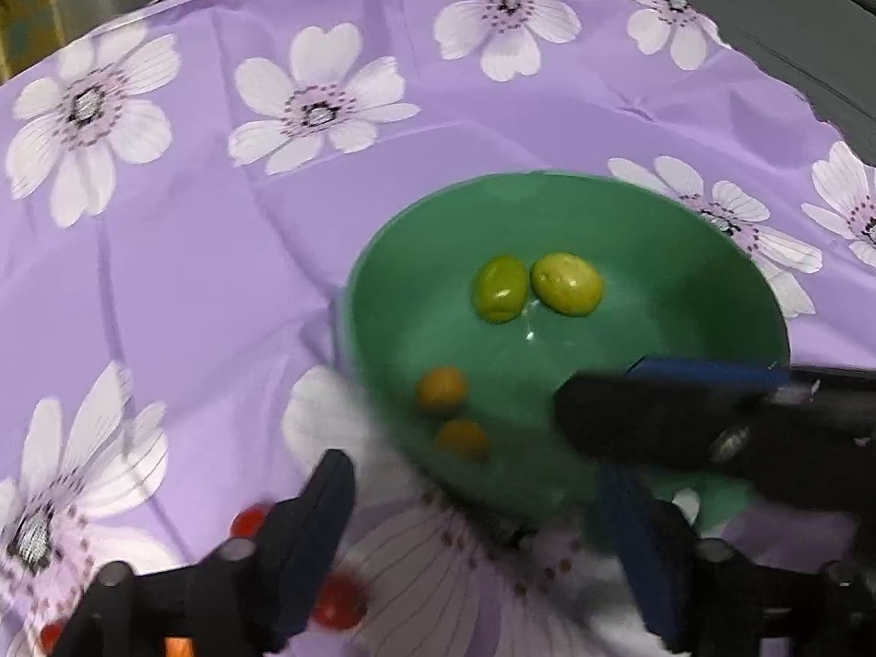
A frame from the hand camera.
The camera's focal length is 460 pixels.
Operator: Suppose the picture is rotated 270 degrees clockwise. Is the purple flowered cloth at 115,259 then in the bottom or top half?
Robot: bottom
Operator: After spinning the image half a turn, is the green bowl at 682,293 on the left-hand side?
Robot: yes
Operator: To keep the part of the purple flowered cloth at 115,259 in view, which half of the photo should you cover, the left or right?
Robot: right
